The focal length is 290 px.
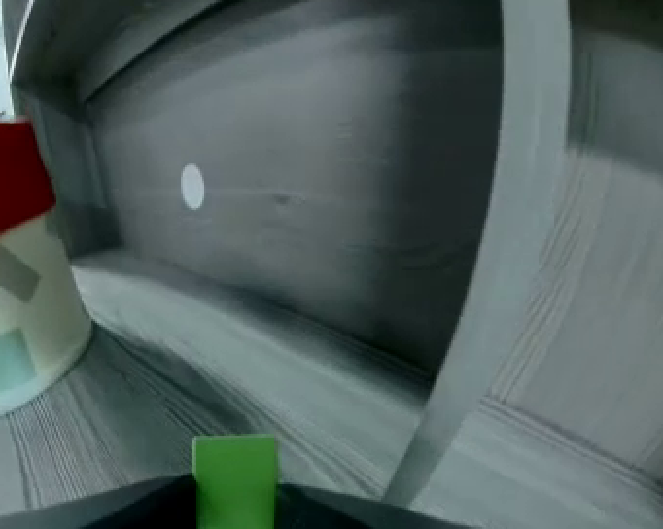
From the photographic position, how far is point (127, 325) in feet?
0.74

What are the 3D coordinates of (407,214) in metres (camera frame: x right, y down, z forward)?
(0.047, -0.031, 0.191)

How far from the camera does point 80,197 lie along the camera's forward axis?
41.4 centimetres

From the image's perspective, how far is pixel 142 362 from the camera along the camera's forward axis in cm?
18.3

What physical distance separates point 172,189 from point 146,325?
18.2cm

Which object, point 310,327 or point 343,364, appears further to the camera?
point 310,327

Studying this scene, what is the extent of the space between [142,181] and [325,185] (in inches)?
11.75

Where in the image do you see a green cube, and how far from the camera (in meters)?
(236,493), 0.085 meters

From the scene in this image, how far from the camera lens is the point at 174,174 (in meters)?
0.32

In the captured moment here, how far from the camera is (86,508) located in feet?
0.13

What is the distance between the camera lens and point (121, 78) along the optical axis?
315 mm

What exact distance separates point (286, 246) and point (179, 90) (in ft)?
0.67

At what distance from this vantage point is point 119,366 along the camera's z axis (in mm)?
175

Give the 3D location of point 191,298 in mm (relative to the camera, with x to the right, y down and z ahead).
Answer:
(-147, 33, 286)

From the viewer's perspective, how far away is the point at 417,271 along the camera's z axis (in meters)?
0.20

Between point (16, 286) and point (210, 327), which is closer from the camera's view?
point (16, 286)

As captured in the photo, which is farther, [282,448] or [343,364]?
[343,364]

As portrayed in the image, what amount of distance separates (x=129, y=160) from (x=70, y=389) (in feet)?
1.15
